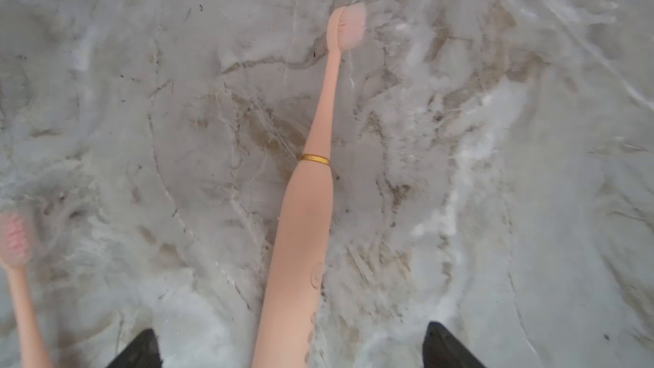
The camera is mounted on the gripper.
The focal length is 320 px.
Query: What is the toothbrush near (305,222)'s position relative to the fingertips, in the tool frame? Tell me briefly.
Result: 0.008 m right, 0.004 m up and 0.050 m forward, gripper frame.
